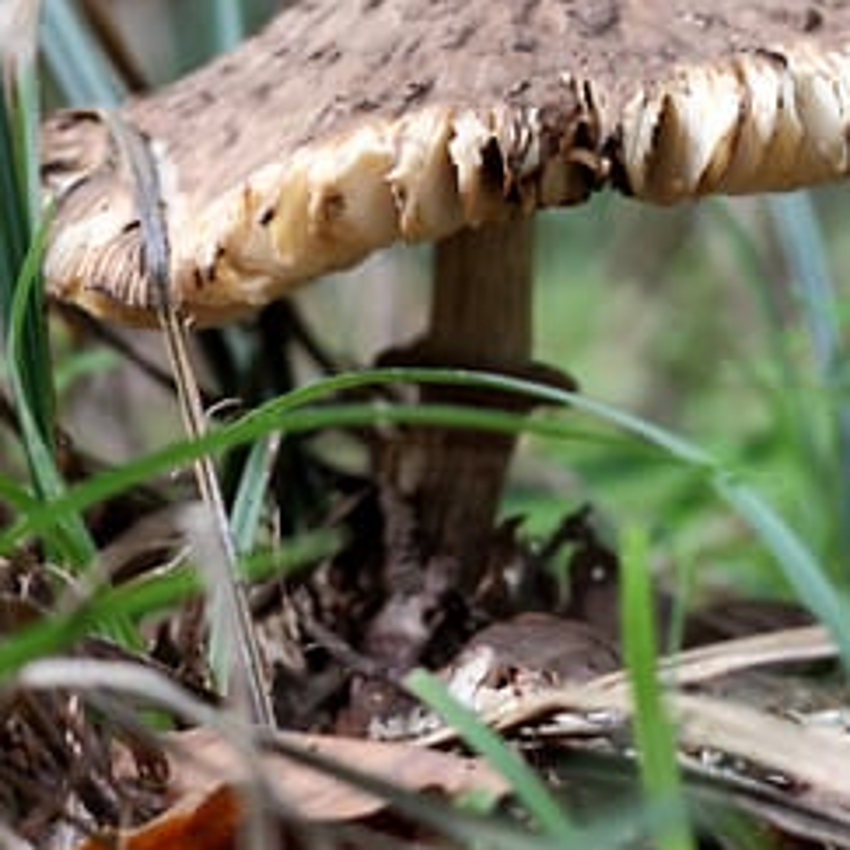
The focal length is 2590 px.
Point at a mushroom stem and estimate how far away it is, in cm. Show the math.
Position in the image: (452, 456)
Edge pixels: (421, 596), (501, 222)
Apparent size = √((501 − 421)² + (596 − 222)²) = 382 px
Real size ≈ 4.6 cm
Distance = focal length × real size / apparent size = 2590 × 4.6 / 382 = 31.2 cm
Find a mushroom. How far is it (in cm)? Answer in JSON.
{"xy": [519, 127], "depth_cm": 25.4}
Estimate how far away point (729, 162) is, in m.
0.257
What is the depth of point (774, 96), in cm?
25.6
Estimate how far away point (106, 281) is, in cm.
26.5
